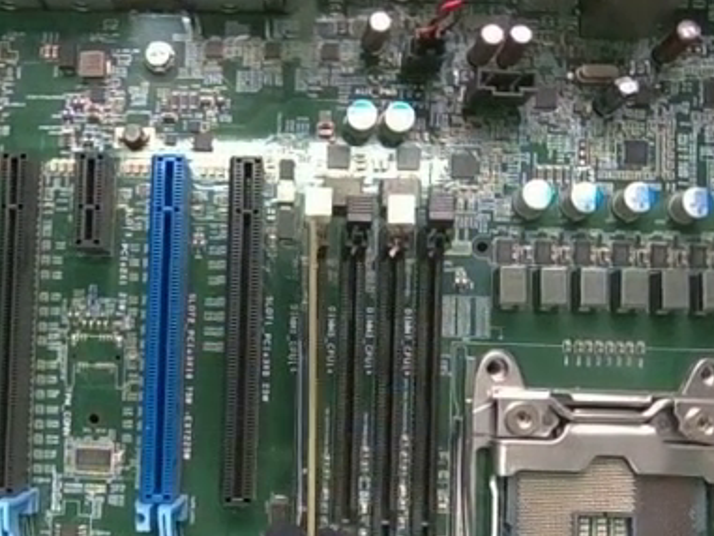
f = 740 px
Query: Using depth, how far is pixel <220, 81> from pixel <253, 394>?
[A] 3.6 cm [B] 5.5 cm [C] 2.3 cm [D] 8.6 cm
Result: D
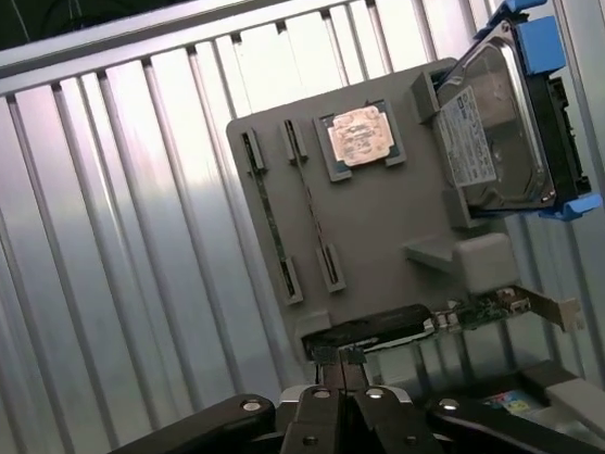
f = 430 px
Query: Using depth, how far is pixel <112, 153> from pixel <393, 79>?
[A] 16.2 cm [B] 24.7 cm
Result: B
